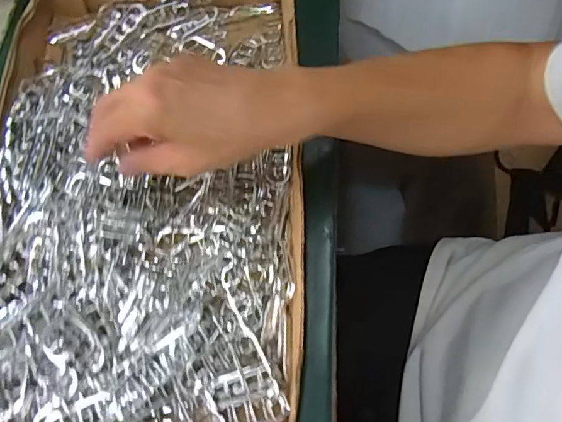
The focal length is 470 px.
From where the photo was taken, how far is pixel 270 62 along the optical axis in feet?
1.483

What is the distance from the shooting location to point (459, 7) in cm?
99.9

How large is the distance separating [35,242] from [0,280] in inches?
1.49

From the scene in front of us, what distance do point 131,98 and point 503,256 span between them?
385mm

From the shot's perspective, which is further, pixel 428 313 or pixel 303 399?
pixel 428 313

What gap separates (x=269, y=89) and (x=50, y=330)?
235 millimetres

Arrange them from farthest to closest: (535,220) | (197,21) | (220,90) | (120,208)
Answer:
(535,220) → (197,21) → (120,208) → (220,90)

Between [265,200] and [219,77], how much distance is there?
4.63 inches

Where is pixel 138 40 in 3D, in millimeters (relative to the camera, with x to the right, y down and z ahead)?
(-145, -172, 472)

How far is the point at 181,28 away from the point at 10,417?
0.365 m

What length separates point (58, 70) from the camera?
0.441m

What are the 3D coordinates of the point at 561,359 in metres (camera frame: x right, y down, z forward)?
(0.184, 0.098, 0.320)

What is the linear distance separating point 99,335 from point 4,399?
7.5 centimetres

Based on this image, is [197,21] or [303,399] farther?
[197,21]

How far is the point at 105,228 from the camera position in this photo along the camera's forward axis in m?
0.380

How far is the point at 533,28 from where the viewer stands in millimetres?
982

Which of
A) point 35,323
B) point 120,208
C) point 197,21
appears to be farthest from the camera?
point 197,21

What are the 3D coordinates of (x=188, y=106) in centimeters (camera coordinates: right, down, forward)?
(-5.8, -6.6, 29.4)

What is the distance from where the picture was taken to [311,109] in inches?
12.52

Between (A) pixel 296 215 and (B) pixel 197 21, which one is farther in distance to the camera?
(B) pixel 197 21

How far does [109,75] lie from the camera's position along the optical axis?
1.428ft

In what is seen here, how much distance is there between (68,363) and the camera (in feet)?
1.088

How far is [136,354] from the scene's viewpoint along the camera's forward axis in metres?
0.341
